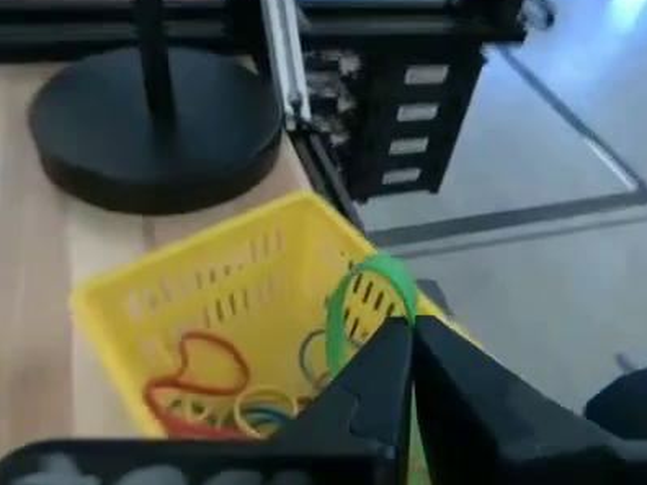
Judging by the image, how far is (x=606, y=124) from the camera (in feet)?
6.724

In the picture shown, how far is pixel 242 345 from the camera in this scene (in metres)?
0.253

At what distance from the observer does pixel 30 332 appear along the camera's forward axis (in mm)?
254

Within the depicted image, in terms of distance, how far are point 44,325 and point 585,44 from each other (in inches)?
117.10

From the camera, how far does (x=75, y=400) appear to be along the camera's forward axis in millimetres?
232

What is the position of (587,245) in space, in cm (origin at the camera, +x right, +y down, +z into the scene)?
(78.9, 1.0, 151.8)

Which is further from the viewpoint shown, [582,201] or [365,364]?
[582,201]

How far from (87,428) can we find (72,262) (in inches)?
3.82

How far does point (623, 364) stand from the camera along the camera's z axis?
1222 millimetres

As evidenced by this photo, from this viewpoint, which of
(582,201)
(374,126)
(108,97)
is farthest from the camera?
(582,201)

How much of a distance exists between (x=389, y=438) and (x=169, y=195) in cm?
27.1

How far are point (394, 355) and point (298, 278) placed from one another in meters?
0.187

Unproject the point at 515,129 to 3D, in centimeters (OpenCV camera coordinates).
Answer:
(72.5, -42.5, 194.5)

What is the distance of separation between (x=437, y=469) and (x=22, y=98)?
402mm

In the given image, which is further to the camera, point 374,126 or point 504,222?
point 504,222

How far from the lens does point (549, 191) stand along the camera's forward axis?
1.694 meters

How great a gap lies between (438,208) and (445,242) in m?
0.148

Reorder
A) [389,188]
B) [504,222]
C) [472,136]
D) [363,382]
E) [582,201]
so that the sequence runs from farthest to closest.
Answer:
[472,136], [582,201], [504,222], [389,188], [363,382]

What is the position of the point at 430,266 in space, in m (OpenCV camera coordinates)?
(0.287, 0.066, 1.397)

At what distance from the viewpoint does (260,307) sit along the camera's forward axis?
26.5cm

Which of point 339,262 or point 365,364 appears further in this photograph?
point 339,262

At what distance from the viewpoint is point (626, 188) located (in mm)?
1746

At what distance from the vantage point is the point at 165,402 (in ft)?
0.743
